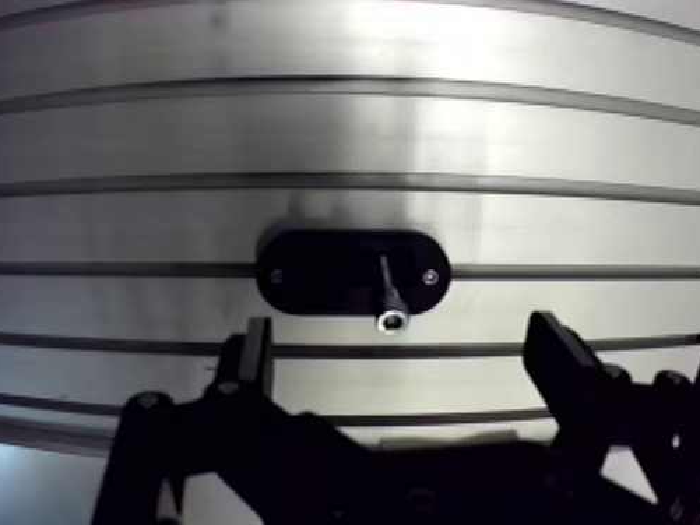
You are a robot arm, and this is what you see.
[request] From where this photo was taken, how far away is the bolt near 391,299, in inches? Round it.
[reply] It's about 10 inches away.
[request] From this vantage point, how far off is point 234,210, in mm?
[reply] Depth: 280 millimeters.
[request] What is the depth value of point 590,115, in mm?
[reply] Roughly 270 millimeters.
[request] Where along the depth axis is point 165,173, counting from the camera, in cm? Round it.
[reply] Estimated at 27 centimeters.
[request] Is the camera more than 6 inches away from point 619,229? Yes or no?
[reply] yes
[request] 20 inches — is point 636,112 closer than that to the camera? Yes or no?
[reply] yes
